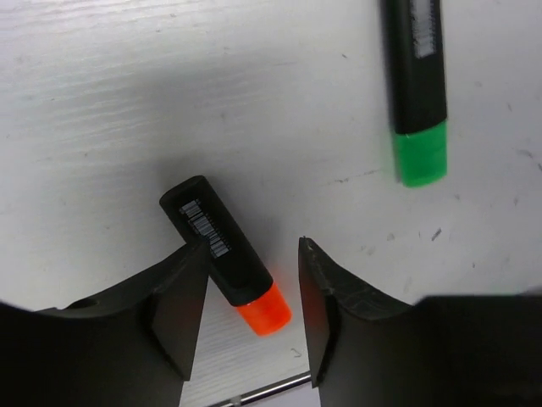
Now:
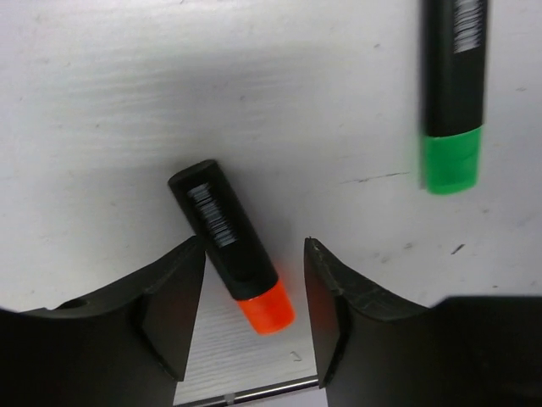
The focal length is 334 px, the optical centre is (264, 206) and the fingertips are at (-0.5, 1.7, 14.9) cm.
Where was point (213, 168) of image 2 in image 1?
[202, 184]
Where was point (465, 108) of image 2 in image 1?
[429, 104]
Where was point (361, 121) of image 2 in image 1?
[336, 125]
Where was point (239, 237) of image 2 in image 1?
[232, 247]
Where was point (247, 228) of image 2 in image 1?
[239, 238]
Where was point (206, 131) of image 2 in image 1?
[191, 149]
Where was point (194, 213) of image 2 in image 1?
[187, 227]
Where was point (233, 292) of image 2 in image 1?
[230, 298]
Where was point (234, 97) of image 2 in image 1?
[215, 114]
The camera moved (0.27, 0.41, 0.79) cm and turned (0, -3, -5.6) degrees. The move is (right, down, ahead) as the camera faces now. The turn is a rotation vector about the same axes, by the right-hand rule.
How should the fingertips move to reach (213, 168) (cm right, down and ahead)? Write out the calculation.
Match in image 1: (202, 184)
Lens distortion: small
Corrected for the turn = (202, 184) rotated by (0, 3, 5.6) degrees = (222, 179)
Disparity in y = 179 - 168 = 11 px
Pixels from centre = 179 - 206 = -27 px
Depth = (focal length * move down - pixels from centre * move ahead) / disparity = (334 * 0.41 - (-27) * 0.79) / 11 = (136.94 - (-21.33)) / 11 = 158.27 / 11 = 14.4 cm
Right of the camera = (x - centre x) * depth / focal length = (213 - 264) * 14.4 / 334 = -2.2 cm
Down from the camera = (y - centre y) * depth / focal length = (168 - 206) * 14.4 / 334 = -1.6 cm
From the fingertips = (right, down, depth) - fingertips = (-2.2, -1.6, 14.4) - (-0.5, 1.7, 14.9) = (-1.7, -3.3, -0.5) cm
Between the fingers? no
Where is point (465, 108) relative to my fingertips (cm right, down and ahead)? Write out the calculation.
Match in image 1: (429, 104)
Lens distortion: small, but the parallax is too slight for a reliable depth
Depth: about 14.5 cm
Right of the camera = (x - centre x) * depth / focal length = (465 - 264) * 14.5 / 334 = 8.7 cm
Down from the camera = (y - centre y) * depth / focal length = (108 - 206) * 14.5 / 334 = -4.3 cm
From the fingertips = (right, down, depth) - fingertips = (8.7, -4.3, 14.5) - (-0.5, 1.7, 14.9) = (9.2, -6.0, -0.4) cm
Between the fingers? no
